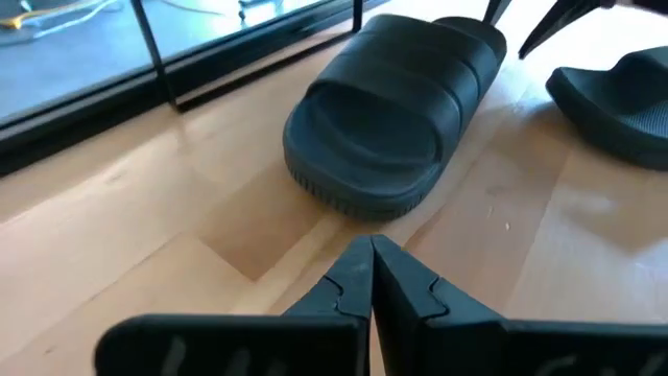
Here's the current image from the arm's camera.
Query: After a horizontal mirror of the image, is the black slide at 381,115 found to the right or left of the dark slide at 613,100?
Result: Right.
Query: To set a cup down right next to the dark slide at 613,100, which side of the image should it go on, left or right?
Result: Right.
